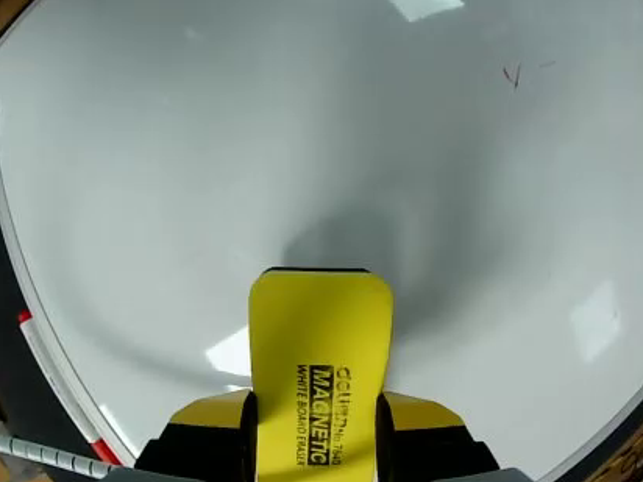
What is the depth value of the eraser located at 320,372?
4.1 in

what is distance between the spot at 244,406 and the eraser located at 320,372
1.1 in

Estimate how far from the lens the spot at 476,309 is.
6.0 in

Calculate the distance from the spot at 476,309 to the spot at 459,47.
5.6 in

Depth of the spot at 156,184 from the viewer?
6.2 in

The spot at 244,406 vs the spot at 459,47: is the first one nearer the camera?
yes

